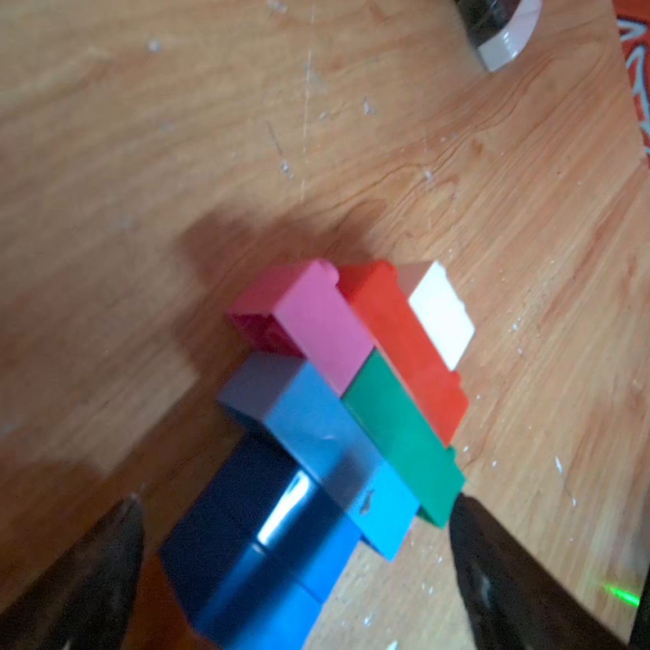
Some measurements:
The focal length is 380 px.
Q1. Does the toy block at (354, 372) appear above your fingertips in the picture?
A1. Yes.

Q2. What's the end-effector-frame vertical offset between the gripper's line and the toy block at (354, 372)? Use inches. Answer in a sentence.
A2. To bring the jaws onto the toy block at (354, 372) vertically in the wrist view, the gripper should travel 0.9 inches up.

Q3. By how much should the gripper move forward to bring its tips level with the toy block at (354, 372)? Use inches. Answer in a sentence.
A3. Projected onto the approach axis, the distance from the fingertips to the toy block at (354, 372) comes to 1.0 inches.

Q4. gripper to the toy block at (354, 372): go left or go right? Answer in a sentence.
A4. In this image, the toy block at (354, 372) sits on the gripper's right.

